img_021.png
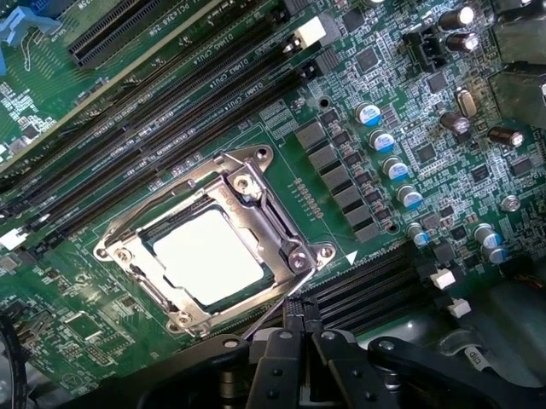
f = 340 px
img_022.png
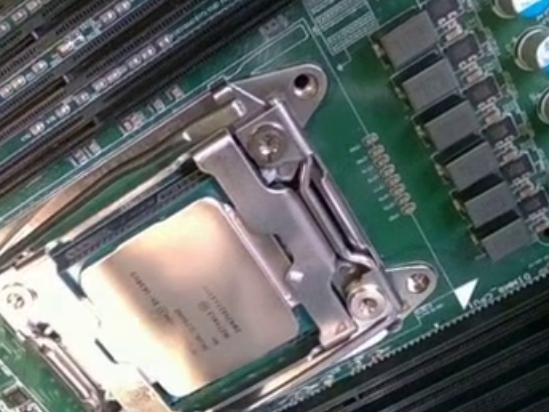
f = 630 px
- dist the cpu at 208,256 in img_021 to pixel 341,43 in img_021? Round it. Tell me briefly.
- Looks like 4 in.
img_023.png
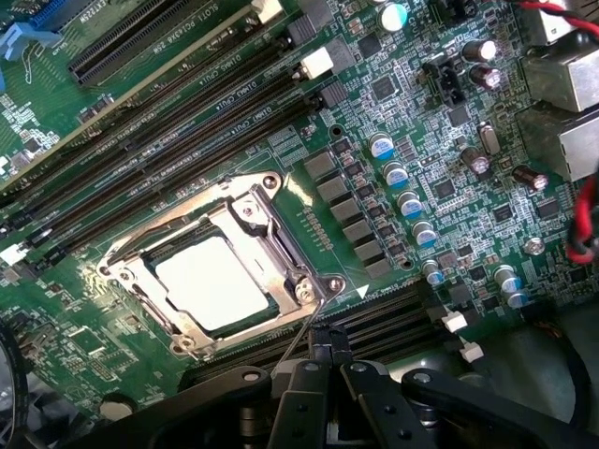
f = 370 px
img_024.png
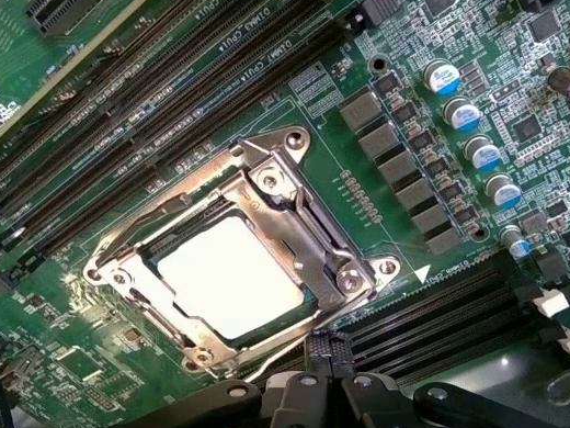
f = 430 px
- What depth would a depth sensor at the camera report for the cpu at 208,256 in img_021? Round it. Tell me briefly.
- The depth is 6 in.
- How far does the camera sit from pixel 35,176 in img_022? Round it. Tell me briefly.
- The camera is 5 in from pixel 35,176 in img_022.
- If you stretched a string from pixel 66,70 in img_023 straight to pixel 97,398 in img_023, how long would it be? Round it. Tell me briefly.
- Roughly 7 in in a straight line.
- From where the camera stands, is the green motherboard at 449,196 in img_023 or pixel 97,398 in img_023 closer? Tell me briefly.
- The green motherboard at 449,196 in img_023, by the look of it.
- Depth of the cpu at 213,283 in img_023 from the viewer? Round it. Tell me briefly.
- Around 6 in.
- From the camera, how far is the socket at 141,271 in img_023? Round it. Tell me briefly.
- The socket at 141,271 in img_023 sits about 6 in away.
